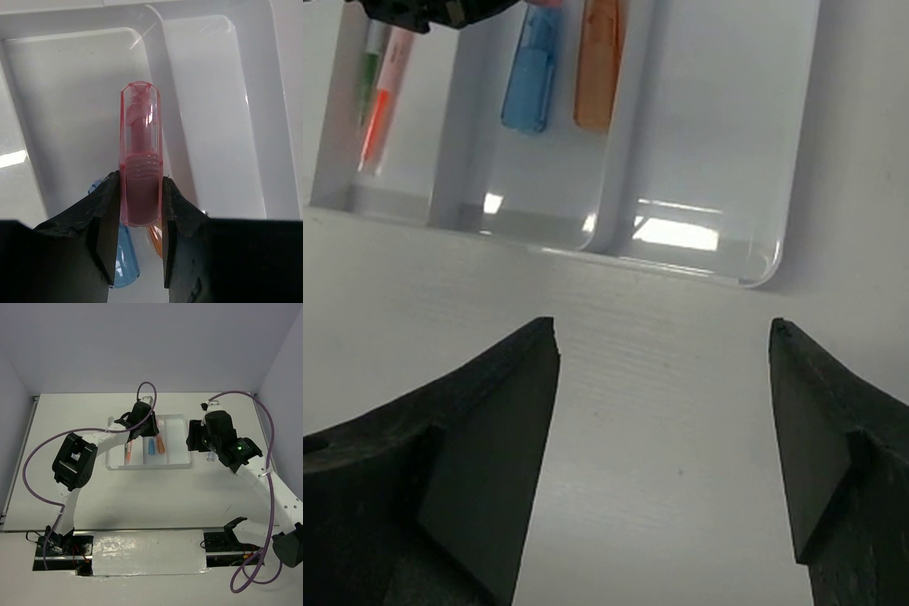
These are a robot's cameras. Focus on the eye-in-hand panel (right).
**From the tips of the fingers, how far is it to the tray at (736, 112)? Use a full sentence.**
The tray at (736, 112) sits 239 millimeters from the gripper's fingertips.

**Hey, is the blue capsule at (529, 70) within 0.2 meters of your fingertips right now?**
no

